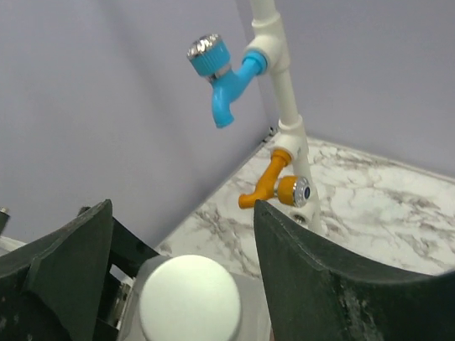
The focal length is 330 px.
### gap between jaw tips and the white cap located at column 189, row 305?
4.2 centimetres in a straight line.

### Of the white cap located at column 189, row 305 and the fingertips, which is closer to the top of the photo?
The fingertips are closer to the top edge than the white cap located at column 189, row 305.

